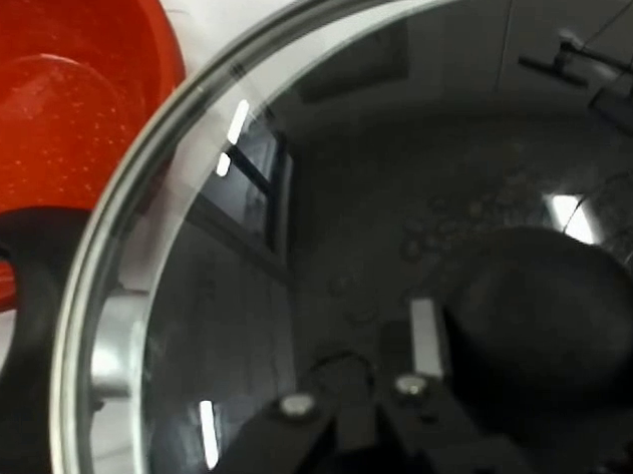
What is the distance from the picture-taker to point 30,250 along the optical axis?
23.2 cm

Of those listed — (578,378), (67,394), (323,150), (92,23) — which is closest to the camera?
(578,378)

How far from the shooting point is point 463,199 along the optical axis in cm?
21.7

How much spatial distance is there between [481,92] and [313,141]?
0.054 meters

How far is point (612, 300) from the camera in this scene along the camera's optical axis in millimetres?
151

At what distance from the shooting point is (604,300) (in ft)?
0.495

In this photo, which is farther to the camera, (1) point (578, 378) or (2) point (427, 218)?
(2) point (427, 218)

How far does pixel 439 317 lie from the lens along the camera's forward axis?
0.152 meters

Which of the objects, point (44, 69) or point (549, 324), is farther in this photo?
point (44, 69)

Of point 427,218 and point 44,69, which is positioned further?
point 44,69

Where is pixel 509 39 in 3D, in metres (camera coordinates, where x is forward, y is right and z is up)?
(0.224, 0.060, 0.061)

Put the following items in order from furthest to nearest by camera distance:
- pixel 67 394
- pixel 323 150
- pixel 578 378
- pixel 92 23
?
pixel 92 23 → pixel 323 150 → pixel 67 394 → pixel 578 378

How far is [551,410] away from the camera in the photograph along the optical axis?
0.147 m

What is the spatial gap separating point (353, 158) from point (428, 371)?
10.6 centimetres

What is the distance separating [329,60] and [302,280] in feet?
0.223

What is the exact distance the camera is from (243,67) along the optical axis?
228 mm

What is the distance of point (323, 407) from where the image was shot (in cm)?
11.7

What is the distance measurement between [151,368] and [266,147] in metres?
0.072

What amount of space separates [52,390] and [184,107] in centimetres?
8.7

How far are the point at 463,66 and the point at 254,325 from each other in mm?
101

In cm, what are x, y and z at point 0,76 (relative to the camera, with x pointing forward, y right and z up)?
(36.3, -14.4, 7.3)

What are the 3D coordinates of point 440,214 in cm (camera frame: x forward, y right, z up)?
(21.7, 3.7, 0.7)

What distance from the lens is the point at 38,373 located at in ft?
0.718
